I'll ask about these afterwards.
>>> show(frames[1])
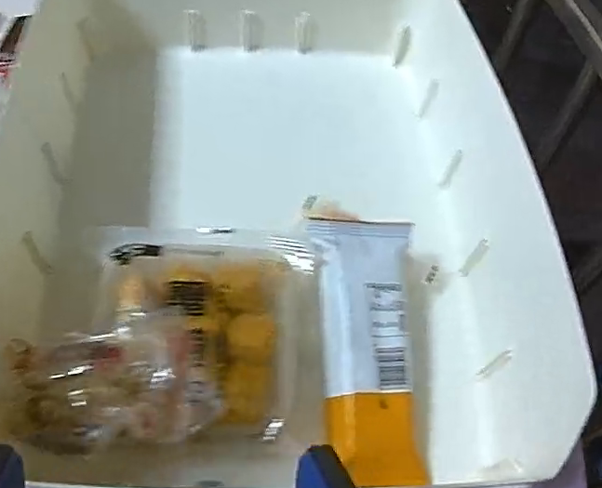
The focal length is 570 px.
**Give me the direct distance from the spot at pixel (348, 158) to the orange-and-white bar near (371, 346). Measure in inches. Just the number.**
5.5

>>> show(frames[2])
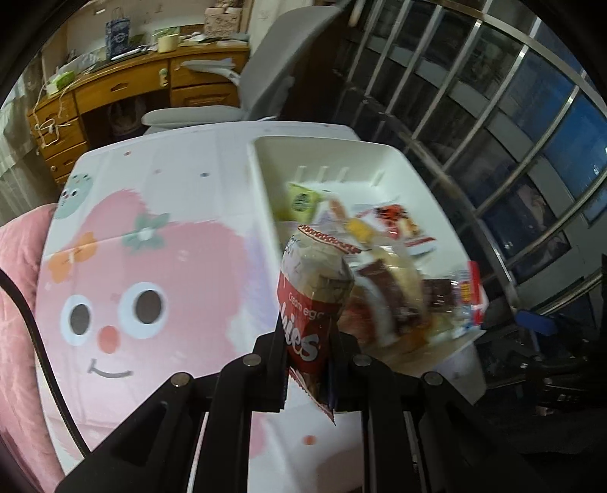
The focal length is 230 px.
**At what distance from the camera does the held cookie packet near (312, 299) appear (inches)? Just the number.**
2.6

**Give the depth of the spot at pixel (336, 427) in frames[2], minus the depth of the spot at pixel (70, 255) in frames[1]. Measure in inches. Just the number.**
-3.3

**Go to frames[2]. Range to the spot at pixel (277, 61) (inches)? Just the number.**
17.3

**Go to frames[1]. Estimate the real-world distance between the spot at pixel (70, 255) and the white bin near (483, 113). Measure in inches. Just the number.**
9.4

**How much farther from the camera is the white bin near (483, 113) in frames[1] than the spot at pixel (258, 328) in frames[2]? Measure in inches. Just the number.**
1.8

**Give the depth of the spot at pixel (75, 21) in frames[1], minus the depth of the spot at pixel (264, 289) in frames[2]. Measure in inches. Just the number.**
2.6

